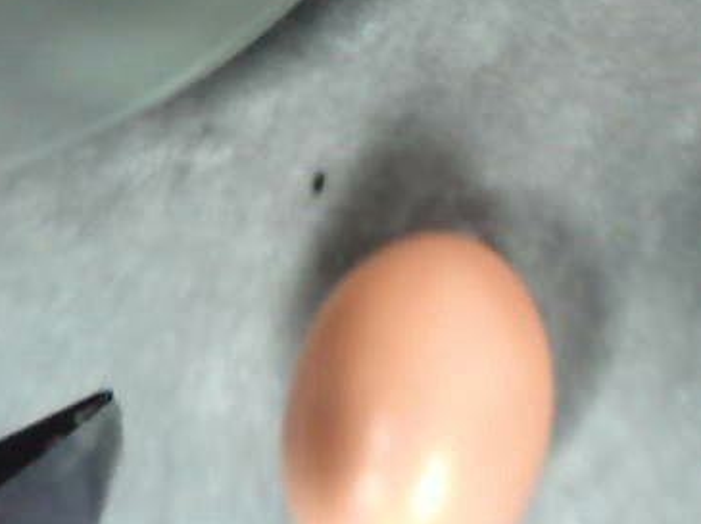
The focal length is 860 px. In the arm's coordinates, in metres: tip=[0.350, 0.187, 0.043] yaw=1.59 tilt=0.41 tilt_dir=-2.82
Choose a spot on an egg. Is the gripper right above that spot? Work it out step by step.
Egg: at (415, 417)
Going straight down, the gripper lands at: (435, 415)
Gap right in the image ≈ -0.002 m
Gap up in the image ≈ 0.001 m
Image right, in the arm's axes = (cos(yaw), sin(yaw)) = (cos(1.59), sin(1.59)) = (-0.019, 1.000)
Image up, in the arm's axes = (-sin(yaw), cos(yaw)) = (-1.000, -0.019)
Move = gap right · image right + gap up · image up = -0.002 · (-0.019, 1.000) + 0.001 · (-1.000, -0.019) = (-0.001, -0.002) m
Goal = tip + move = (0.350, 0.187) + (-0.001, -0.002) = (0.349, 0.185) m
Distance to move = √((-0.001)² + (-0.002)²) = 0.002 m
Lined up (within 0.02 m)? 0.002 < 0.02, so yes
